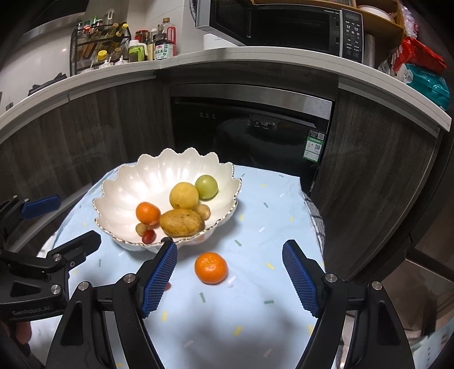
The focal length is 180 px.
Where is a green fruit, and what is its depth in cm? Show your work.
Position in the image: (205, 185)
Opposite edges: (202, 175), (211, 198)
Size in pixels = sqrt((211 - 202)^2 + (198 - 175)^2) = 25 px
Physical size ≈ 4.8 cm
Depth = focal length * physical size / size in pixels = 180 * 4.8 / 25 = 34.6 cm
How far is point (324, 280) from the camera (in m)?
0.069
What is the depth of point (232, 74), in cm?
42.3
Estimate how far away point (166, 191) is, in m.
0.381
